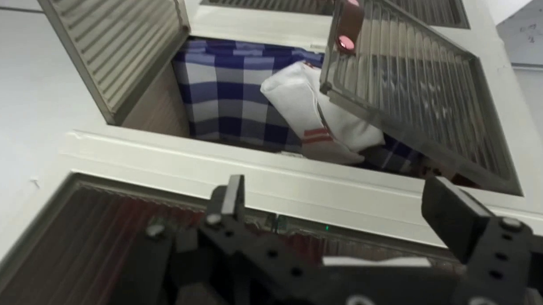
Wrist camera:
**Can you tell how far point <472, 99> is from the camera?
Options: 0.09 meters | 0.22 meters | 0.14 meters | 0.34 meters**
0.34 meters

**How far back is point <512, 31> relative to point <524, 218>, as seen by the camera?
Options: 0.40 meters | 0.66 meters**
0.66 meters

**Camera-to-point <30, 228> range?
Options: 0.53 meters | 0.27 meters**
0.27 meters

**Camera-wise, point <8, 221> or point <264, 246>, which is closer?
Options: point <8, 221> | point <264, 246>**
point <264, 246>

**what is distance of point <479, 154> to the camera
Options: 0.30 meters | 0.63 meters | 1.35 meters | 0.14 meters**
0.30 meters

